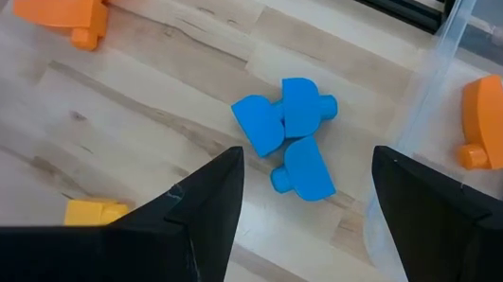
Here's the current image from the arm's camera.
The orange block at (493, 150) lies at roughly 31.2 centimeters from the camera.
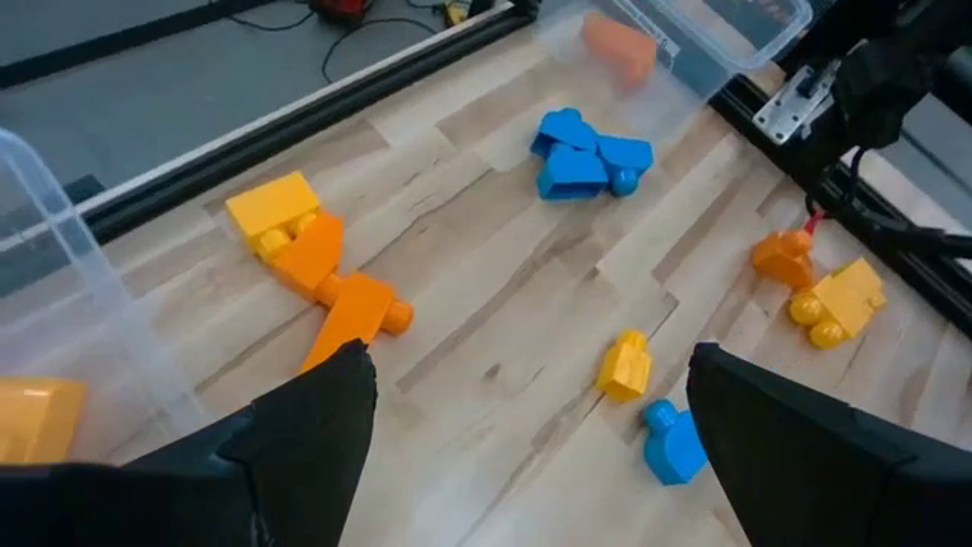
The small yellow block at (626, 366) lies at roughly 41.8 centimeters from the camera.
